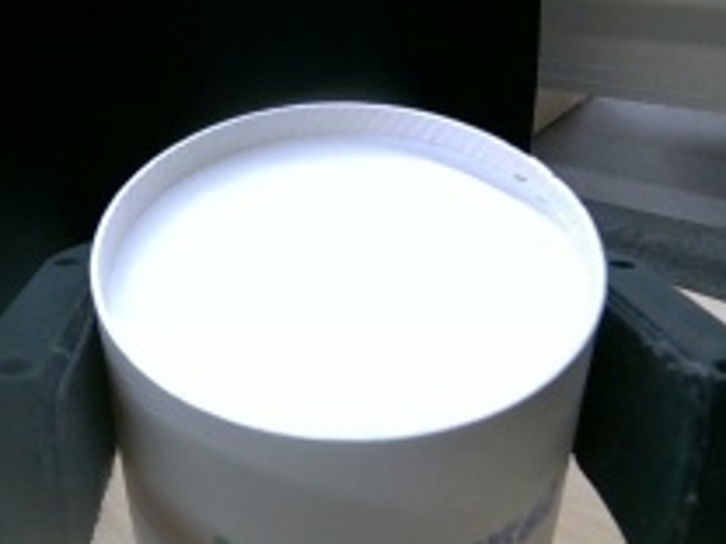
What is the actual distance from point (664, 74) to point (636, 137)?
0.418m

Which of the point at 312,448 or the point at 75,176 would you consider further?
the point at 75,176

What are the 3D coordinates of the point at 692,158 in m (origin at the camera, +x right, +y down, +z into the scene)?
(0.809, -0.285, 1.989)

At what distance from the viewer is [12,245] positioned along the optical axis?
98.1cm

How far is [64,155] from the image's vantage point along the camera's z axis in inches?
39.47

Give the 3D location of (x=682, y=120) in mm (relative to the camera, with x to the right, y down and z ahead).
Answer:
(825, -400, 2086)

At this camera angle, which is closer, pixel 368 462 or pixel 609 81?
pixel 368 462

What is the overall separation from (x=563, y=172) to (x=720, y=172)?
1.241 feet

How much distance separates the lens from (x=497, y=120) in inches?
60.98

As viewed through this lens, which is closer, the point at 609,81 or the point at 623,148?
the point at 609,81

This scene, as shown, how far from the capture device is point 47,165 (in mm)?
989

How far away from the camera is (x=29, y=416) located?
0.201ft

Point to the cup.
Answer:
(350, 353)

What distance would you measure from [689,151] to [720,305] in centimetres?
166.8

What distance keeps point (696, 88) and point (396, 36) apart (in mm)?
709

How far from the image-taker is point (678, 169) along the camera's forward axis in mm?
1989

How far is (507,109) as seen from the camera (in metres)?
1.538

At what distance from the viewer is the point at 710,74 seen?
1.652 meters
